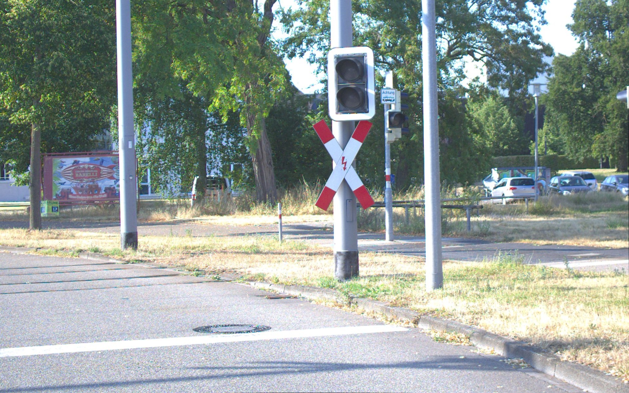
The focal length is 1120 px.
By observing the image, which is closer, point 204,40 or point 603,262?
point 603,262

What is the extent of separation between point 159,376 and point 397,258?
478 inches

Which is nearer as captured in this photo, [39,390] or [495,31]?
[39,390]

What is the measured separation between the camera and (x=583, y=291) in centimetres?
1360

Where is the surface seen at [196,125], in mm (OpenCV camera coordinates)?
(-4505, -2562, 43448)

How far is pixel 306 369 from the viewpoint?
8.99 meters

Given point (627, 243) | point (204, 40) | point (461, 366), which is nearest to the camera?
point (461, 366)

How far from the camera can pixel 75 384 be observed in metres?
8.32

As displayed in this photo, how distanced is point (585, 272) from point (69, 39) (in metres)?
14.7

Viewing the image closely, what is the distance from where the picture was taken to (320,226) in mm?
32288

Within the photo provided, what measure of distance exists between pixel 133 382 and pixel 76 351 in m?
1.76

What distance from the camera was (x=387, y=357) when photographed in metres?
9.46

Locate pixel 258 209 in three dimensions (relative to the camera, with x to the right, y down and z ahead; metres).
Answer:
(-1.82, 0.55, 37.96)

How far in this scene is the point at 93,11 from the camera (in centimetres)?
2675

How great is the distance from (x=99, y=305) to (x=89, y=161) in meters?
28.3

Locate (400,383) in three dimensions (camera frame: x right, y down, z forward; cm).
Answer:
(65, 139, 825)

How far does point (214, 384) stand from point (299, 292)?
6.62 meters

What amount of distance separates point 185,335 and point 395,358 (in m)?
2.43

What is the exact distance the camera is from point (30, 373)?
29.3 ft

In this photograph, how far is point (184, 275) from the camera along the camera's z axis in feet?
59.6

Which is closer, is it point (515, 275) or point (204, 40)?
point (515, 275)

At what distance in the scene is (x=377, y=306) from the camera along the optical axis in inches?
496

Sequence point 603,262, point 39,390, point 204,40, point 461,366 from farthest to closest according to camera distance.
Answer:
point 204,40
point 603,262
point 461,366
point 39,390
